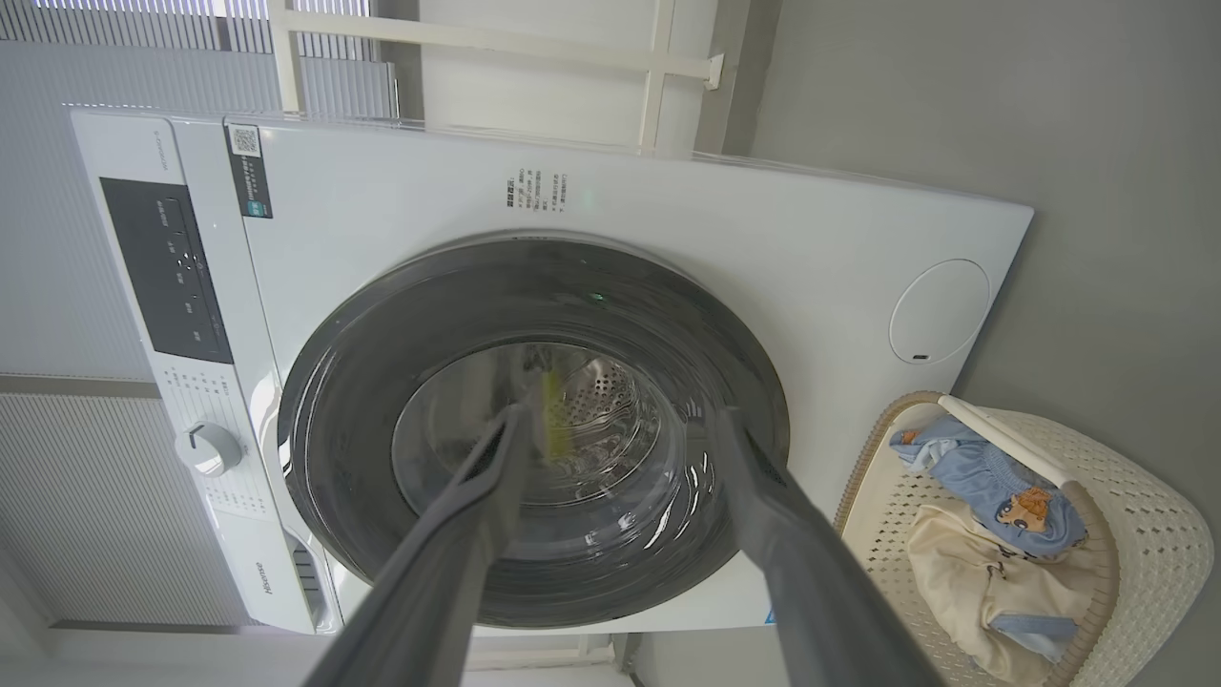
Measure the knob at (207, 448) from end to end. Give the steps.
True size ~ 4.8 cm
Opposite edges: (191, 427), (224, 471)
Apparent size = sqrt((224 - 191)**2 + (471 - 427)**2) = 55 px
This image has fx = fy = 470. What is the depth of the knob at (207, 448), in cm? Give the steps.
Distance = focal length * true size / apparent size = 470 * 4.8 / 55 = 41.0 cm
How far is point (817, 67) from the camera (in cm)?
78.5
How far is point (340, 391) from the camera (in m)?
0.375
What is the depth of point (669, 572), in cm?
45.0
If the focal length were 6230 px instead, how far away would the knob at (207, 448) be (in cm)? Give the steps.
Distance = focal length * true size / apparent size = 6230 * 4.8 / 55 = 543.7 cm
